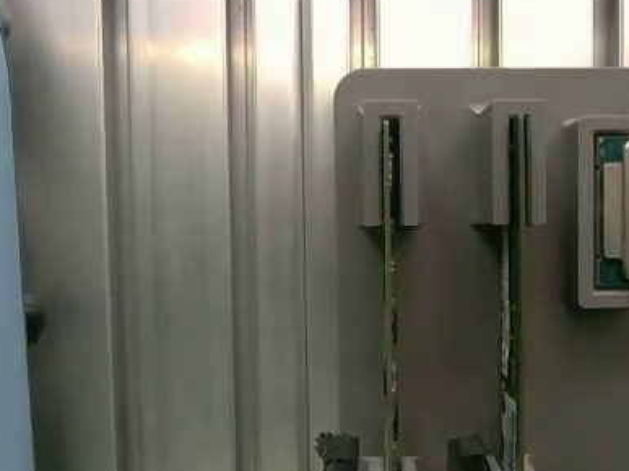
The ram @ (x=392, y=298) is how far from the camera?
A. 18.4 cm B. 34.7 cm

A

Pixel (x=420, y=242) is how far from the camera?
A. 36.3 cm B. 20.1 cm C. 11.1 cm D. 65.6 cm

B

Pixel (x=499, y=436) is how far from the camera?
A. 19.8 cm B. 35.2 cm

A

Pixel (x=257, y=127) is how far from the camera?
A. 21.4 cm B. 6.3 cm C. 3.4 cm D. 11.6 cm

A

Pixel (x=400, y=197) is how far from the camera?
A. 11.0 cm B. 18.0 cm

B

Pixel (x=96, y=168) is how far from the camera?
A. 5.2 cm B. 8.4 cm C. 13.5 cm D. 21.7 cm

D

